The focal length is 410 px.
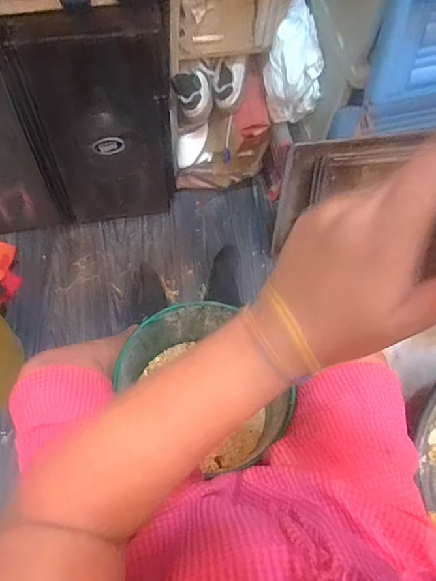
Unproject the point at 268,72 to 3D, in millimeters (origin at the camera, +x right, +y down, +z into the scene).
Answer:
(103, -456, 956)

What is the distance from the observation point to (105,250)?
3.604ft

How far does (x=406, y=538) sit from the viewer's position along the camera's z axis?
44.6 cm

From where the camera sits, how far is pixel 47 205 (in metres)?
1.025

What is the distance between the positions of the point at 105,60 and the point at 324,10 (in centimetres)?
44.4

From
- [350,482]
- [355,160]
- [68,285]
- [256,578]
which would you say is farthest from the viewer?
[68,285]

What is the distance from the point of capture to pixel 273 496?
0.462 meters

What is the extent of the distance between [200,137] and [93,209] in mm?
326

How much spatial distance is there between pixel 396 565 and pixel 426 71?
0.727 m

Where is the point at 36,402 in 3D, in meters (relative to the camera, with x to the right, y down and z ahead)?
(-0.243, 0.152, 0.523)

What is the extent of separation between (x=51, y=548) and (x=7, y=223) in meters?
0.977

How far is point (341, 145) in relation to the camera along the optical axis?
91.7 cm

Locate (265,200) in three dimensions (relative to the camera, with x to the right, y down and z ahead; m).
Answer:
(0.130, -0.245, 1.232)

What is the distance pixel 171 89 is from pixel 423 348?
838mm

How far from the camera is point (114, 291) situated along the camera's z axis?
105.9 cm

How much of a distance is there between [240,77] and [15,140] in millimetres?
500

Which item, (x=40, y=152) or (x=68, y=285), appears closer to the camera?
(x=40, y=152)

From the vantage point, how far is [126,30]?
76.9cm

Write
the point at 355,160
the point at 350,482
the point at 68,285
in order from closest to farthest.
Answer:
1. the point at 350,482
2. the point at 355,160
3. the point at 68,285

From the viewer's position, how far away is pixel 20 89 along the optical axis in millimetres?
811

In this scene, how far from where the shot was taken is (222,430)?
239 mm

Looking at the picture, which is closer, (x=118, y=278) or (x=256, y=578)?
(x=256, y=578)

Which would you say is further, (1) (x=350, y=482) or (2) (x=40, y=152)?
(2) (x=40, y=152)
